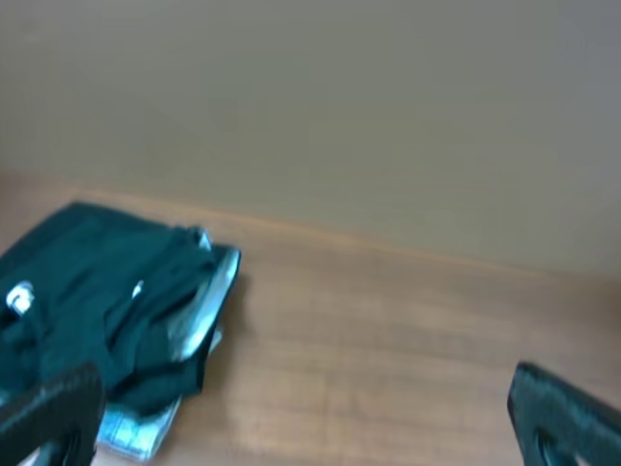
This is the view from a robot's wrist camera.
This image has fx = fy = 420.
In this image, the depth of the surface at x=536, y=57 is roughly 21 inches.
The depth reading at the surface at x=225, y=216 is 28 inches.
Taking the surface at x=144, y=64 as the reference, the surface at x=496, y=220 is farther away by 6 inches.
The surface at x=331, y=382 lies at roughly 20 inches from the camera.
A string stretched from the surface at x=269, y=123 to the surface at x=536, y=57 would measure 14 inches.
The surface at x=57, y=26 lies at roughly 21 inches from the camera.
